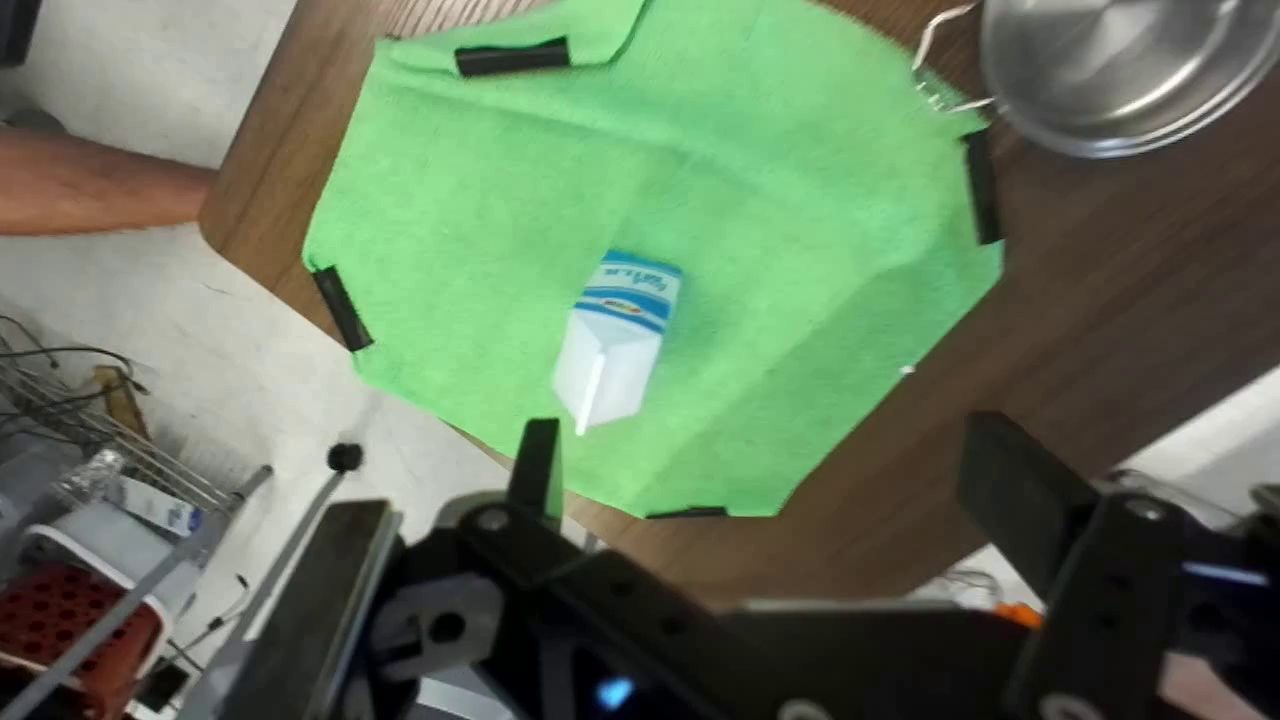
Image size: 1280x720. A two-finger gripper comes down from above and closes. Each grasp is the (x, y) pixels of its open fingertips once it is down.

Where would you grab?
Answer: [[544, 325], [678, 370]]

